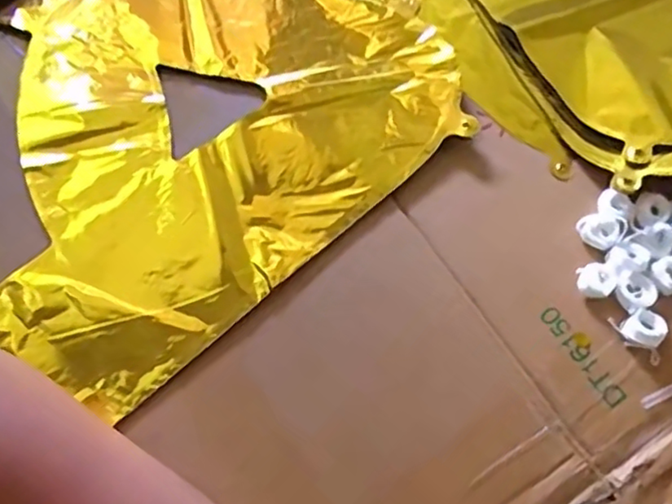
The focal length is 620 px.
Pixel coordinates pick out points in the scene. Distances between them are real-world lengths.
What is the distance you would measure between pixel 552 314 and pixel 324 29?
0.801 ft

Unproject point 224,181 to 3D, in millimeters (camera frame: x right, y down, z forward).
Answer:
(-72, -45, 395)

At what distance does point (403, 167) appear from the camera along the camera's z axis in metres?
0.40

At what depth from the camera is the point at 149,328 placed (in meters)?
0.35

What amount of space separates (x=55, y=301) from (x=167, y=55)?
191 mm

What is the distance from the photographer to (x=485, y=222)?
15.59 inches

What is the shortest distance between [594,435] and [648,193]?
0.16m

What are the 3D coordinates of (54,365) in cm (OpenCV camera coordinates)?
(-16.3, 6.5, 34.5)

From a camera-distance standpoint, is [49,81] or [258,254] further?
[49,81]

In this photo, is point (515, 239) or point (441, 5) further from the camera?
point (441, 5)

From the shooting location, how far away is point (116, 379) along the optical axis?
1.119 ft

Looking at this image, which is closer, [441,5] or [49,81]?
[49,81]

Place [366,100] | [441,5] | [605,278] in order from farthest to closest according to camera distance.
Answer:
[441,5] → [366,100] → [605,278]

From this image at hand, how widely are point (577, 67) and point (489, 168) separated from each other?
105mm

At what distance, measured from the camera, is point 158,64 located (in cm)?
42.8

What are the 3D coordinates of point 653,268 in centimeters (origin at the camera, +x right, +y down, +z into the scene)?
(18.8, 1.0, 38.6)

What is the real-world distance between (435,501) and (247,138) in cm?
24.6

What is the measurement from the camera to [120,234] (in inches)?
14.90

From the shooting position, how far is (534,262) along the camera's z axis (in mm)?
388

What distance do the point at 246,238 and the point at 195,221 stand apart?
3.5 centimetres

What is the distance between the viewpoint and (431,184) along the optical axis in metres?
0.40

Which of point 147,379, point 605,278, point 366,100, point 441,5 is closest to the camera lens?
point 147,379

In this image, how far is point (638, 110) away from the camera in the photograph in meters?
0.42
